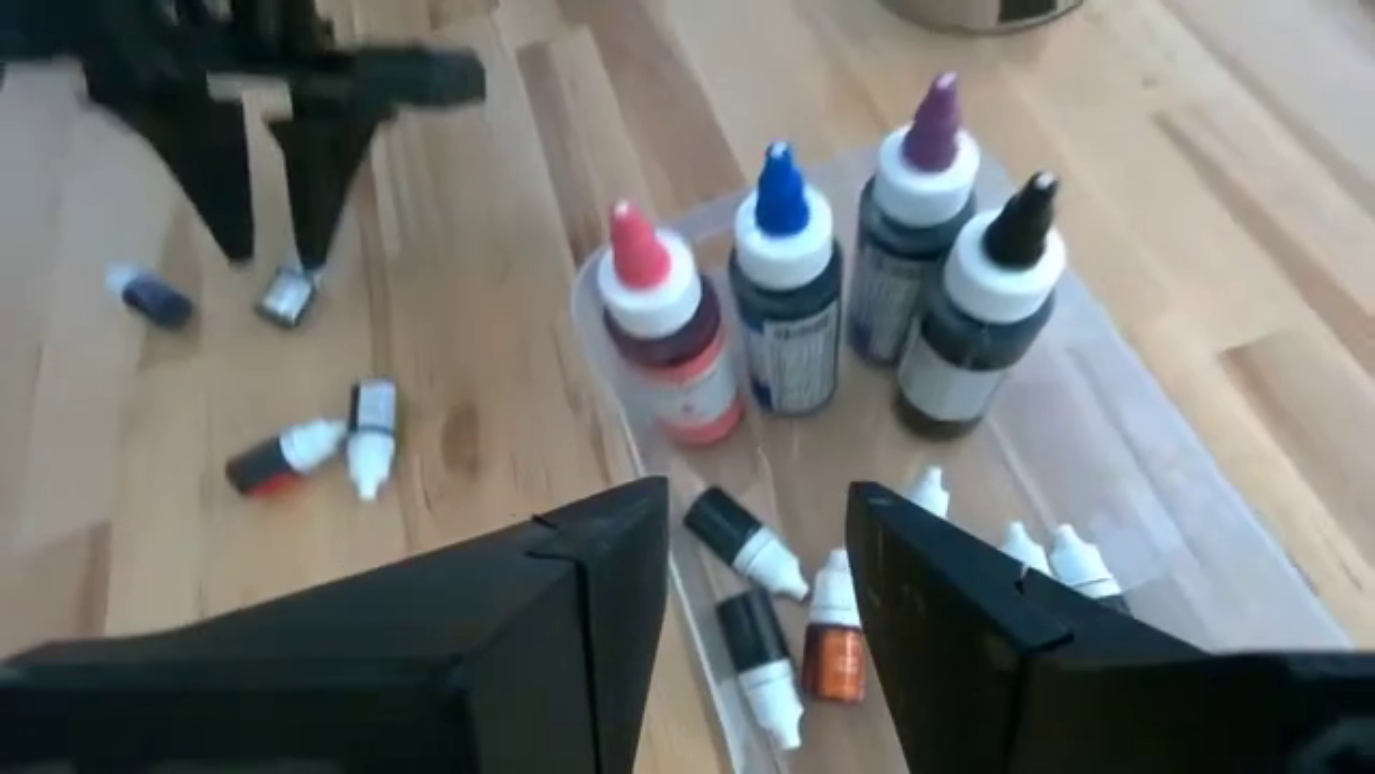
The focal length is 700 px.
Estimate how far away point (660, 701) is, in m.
0.238
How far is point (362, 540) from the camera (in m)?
0.276
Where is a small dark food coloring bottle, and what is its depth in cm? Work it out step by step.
Position in the image: (991, 304)
Endpoints: (944, 282), (1039, 333)
Size in pixels = sqrt((1039 - 944)^2 + (333 - 282)^2) = 108 px
Real size: about 3.1 cm
Distance = focal length * real size / size in pixels = 700 * 3.1 / 108 = 20.1 cm
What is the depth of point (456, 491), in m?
0.280
